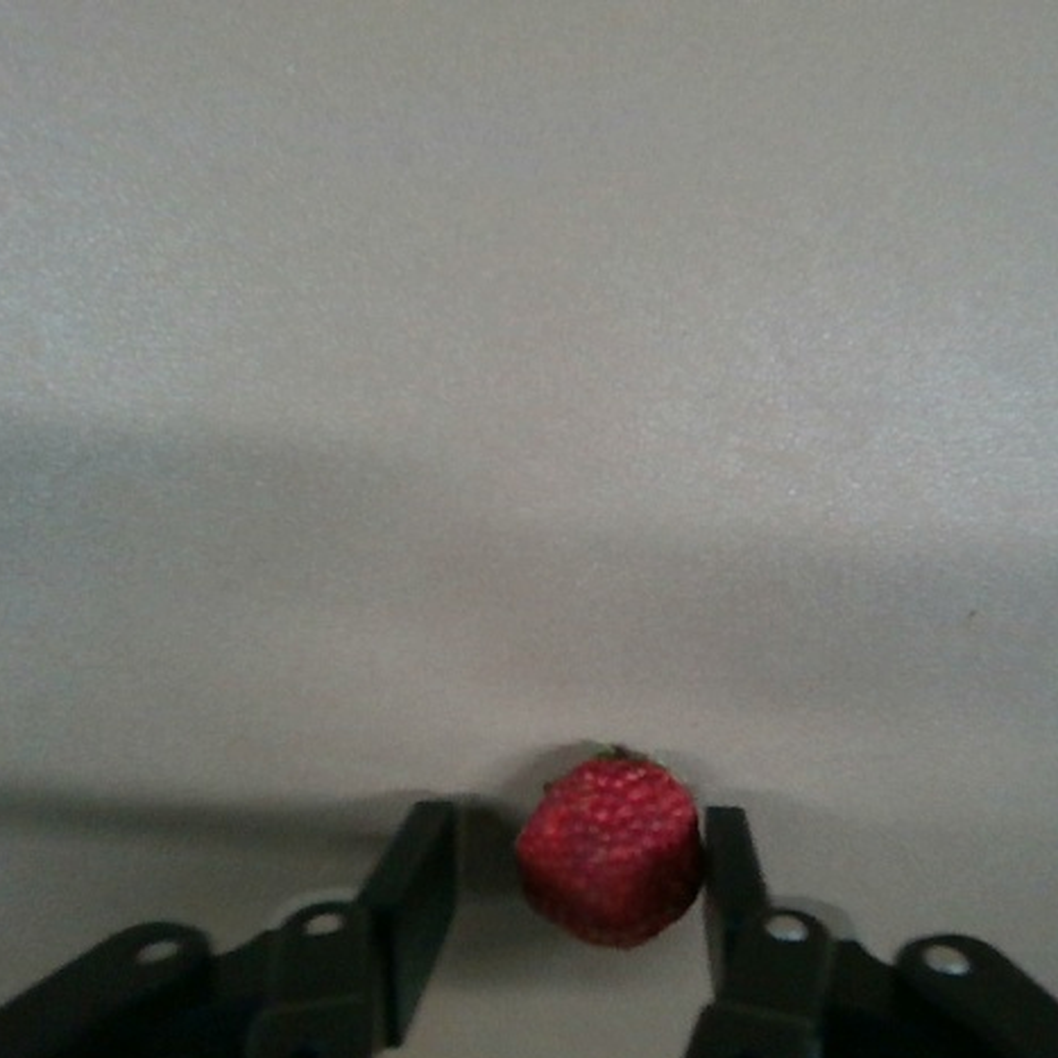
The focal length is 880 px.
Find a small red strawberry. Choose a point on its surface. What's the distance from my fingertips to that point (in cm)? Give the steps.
Where the fingertips would meet: pixel (577, 885), depth: about 16.4 cm
Small red strawberry: pixel (608, 850), depth: about 13.9 cm
Ahead = object depth - fingertip depth = 13.9 - 16.4 = -2.5 cm
Right of the fingertips: about 0.6 cm
Down from the fingertips: about -1.5 cm
Straight-line distance = sqrt(ahead^2 + right^2 + down^2) = sqrt((-2.5)^2 + 0.6^2 + (-1.5)^2) = 3.0 cm
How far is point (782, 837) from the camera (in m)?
0.17
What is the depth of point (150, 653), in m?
0.15
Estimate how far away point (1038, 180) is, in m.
0.16
